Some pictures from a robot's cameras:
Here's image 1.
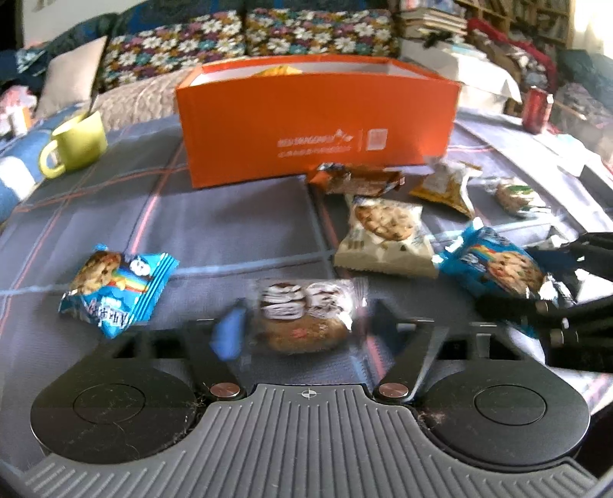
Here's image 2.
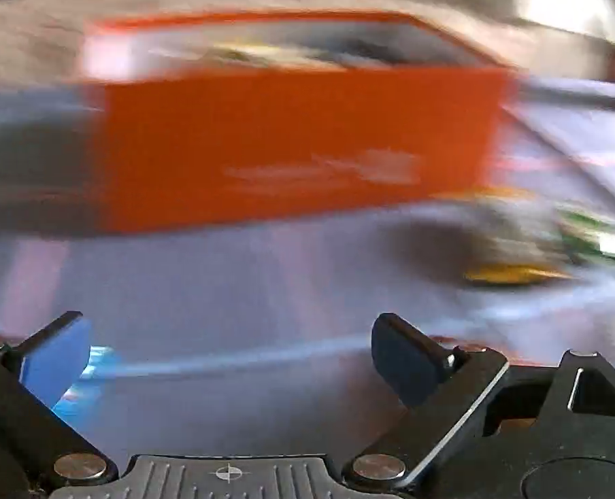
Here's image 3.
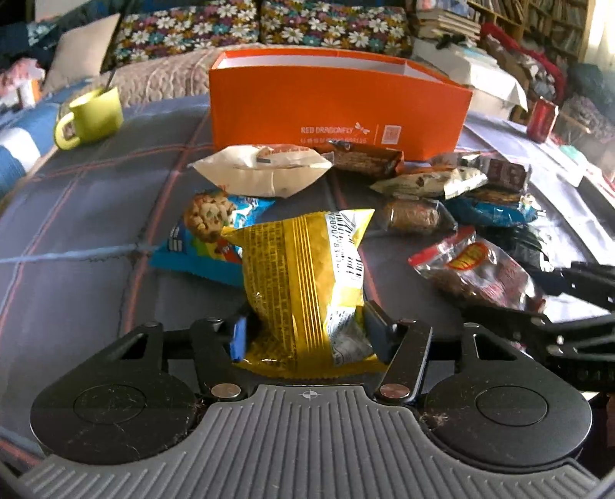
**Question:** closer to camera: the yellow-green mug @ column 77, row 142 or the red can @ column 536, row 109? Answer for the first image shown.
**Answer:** The yellow-green mug, I think.

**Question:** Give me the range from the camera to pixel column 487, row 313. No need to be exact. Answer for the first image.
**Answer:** I'd estimate 155 millimetres.

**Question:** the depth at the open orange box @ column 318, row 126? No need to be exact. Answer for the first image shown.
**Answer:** The camera is 252 millimetres from the open orange box @ column 318, row 126.

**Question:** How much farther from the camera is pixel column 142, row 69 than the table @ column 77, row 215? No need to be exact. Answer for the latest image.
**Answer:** Something like 530 millimetres.

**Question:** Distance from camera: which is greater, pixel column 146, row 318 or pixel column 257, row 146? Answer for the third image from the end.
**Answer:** Pixel column 257, row 146 is more distant.

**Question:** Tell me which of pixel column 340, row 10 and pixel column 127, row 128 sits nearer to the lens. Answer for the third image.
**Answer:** Pixel column 127, row 128 is in front.

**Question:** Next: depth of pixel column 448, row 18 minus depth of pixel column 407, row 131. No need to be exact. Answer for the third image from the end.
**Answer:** Pixel column 448, row 18 is 748 millimetres farther back.

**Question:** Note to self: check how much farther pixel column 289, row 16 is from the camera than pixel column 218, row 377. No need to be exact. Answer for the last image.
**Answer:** Just about 991 millimetres.

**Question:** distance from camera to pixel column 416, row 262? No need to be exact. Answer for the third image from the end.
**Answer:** About 177 millimetres.

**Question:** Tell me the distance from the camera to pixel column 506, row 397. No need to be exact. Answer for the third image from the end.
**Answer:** It's 49 millimetres away.

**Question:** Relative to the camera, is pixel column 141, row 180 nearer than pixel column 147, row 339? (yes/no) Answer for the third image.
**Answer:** No.

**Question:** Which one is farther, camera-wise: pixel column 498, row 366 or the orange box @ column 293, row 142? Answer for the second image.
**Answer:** That's the orange box @ column 293, row 142.

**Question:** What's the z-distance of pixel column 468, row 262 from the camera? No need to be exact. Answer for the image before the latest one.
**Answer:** Maybe 321 millimetres.

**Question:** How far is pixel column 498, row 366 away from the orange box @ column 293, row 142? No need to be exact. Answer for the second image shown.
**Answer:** About 234 millimetres, straight-line.

